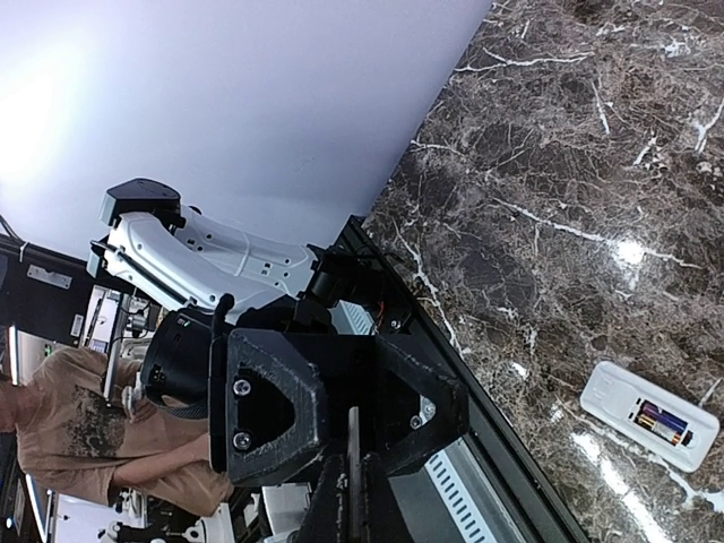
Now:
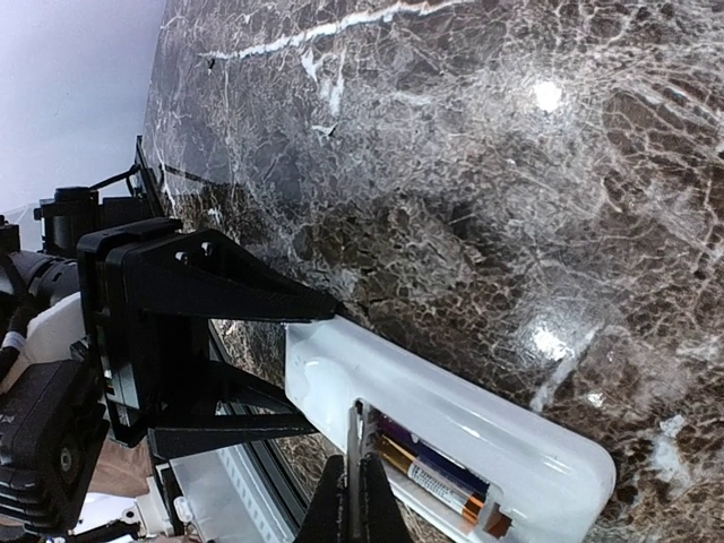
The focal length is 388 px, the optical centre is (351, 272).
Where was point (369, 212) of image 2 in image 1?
[643, 335]
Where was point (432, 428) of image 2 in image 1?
[673, 408]
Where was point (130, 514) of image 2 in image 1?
[194, 534]
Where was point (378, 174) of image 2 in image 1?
[651, 321]
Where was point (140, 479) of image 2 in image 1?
[214, 500]
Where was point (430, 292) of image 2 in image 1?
[666, 367]
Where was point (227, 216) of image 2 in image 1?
[526, 316]
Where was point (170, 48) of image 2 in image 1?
[436, 168]
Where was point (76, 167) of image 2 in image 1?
[295, 221]
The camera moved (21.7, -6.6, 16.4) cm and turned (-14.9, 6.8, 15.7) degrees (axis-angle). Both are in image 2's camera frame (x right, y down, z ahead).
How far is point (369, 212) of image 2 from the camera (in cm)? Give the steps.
In image 1: (643, 335)
Lens distortion: too large to triangulate
Depth by eye ≈ 13.7 cm
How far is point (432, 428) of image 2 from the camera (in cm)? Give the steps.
In image 1: (673, 408)
Lens distortion: too large to triangulate
Depth by eye ≈ 9.7 cm
